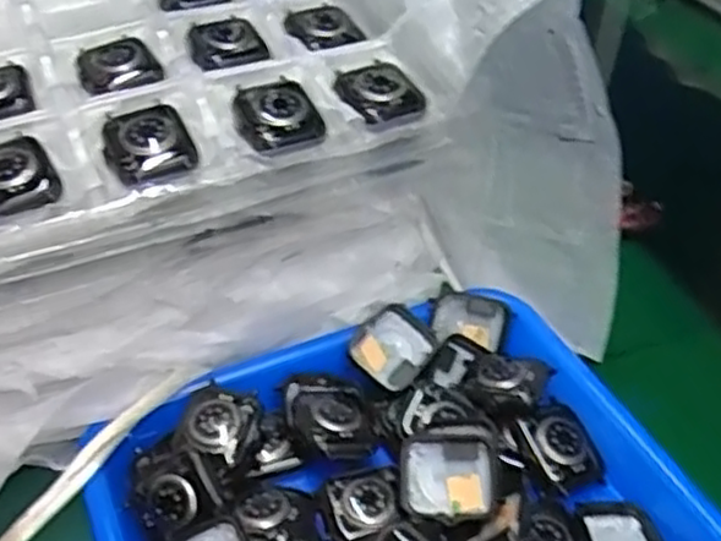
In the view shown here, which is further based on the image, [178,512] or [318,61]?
[318,61]

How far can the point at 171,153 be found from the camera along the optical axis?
1.156ft

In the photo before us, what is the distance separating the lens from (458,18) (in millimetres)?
393

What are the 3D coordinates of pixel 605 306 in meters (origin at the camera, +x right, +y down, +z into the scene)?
(0.127, 0.019, 0.430)

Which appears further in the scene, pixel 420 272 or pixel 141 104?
pixel 420 272

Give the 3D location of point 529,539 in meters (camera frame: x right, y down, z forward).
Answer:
(0.070, 0.112, 0.344)

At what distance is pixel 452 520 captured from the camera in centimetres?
36.7

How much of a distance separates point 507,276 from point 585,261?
56 millimetres

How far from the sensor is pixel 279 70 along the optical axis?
1.297 feet

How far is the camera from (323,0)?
1.485 feet

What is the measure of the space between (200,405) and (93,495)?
0.062m

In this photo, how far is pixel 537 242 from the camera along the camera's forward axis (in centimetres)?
45.9

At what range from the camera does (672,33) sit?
0.887 metres

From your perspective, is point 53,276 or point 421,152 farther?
point 421,152

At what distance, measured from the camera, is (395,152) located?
0.385 metres

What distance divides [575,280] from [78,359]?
25.8 cm

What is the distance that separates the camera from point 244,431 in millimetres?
384

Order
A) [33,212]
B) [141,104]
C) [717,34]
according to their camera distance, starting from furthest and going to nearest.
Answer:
[717,34]
[141,104]
[33,212]

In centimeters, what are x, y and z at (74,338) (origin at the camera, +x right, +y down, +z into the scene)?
(-13.2, 3.1, 37.2)

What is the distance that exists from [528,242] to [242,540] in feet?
0.744

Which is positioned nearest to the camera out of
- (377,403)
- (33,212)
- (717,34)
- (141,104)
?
(33,212)

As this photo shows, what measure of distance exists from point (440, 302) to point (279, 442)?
0.116 meters

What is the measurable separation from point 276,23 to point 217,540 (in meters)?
0.266
